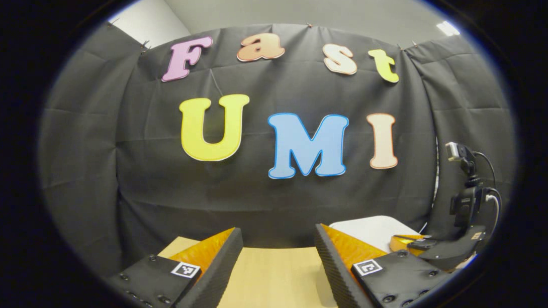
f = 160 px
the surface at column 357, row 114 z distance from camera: 0.74 m.
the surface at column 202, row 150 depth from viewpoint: 0.72 m.
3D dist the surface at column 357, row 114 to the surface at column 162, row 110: 1.06 m.
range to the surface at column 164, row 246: 0.71 m.
